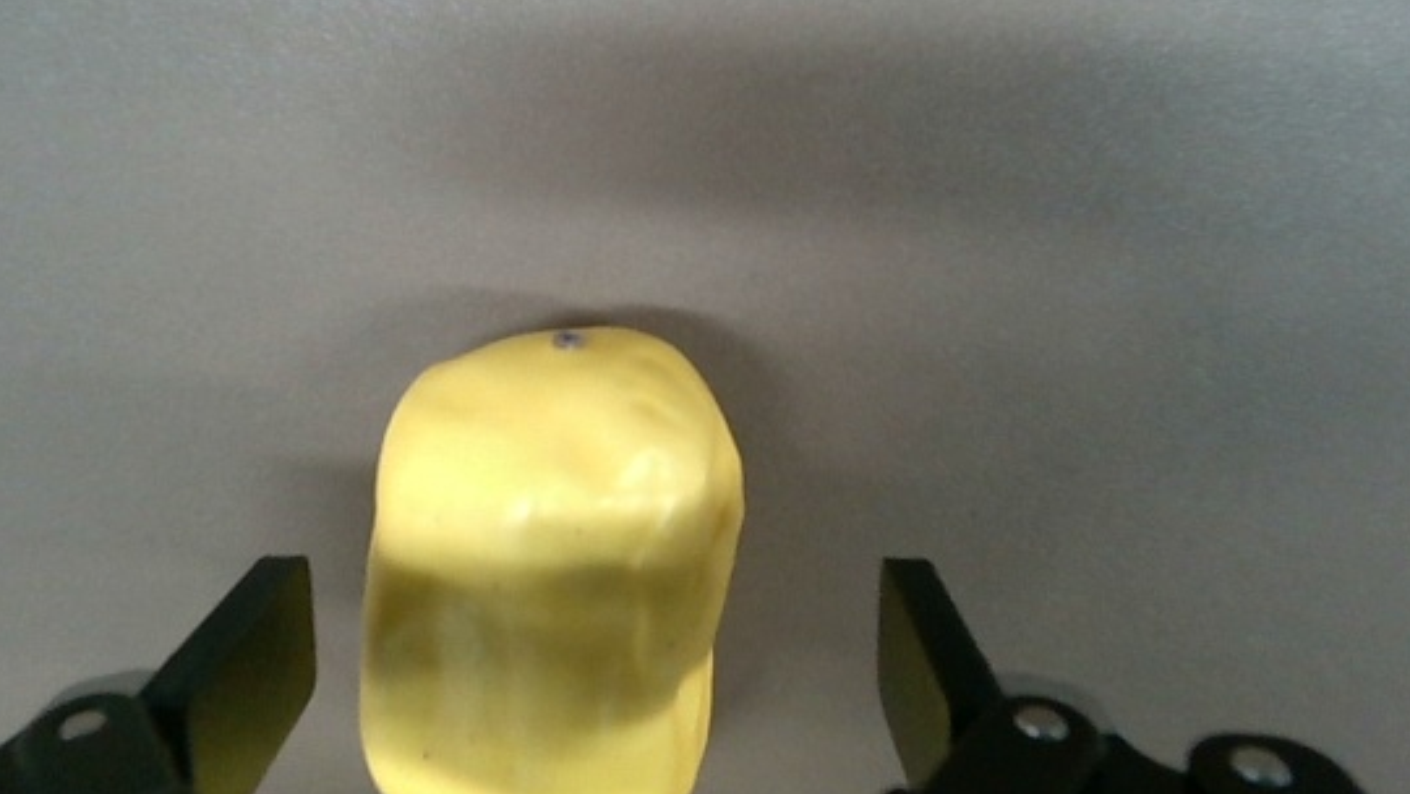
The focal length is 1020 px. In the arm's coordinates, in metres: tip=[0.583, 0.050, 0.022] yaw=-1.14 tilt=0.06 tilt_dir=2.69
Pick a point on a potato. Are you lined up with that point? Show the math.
Potato: pixel (552, 588)
Going straight down, the gripper lands at: (597, 628)
Error right in the image ≈ -0.005 m
Error up in the image ≈ 0.016 m
Image right, in the arm's axes = (cos(yaw), sin(yaw)) = (cos(-1.14), sin(-1.14)) = (0.418, -0.909)
Image up, in the arm's axes = (-sin(yaw), cos(yaw)) = (0.909, 0.418)
Move = error right · image right + error up · image up = -0.005 · (0.418, -0.909) + 0.016 · (0.909, 0.418) = (0.012, 0.011) m
New position = tip + move = (0.583, 0.050) + (0.012, 0.011) = (0.595, 0.061) m
Distance to move = √(0.012² + 0.011²) = 0.016 m
Lined up (within 0.02 m)? 0.016 < 0.02, so yes
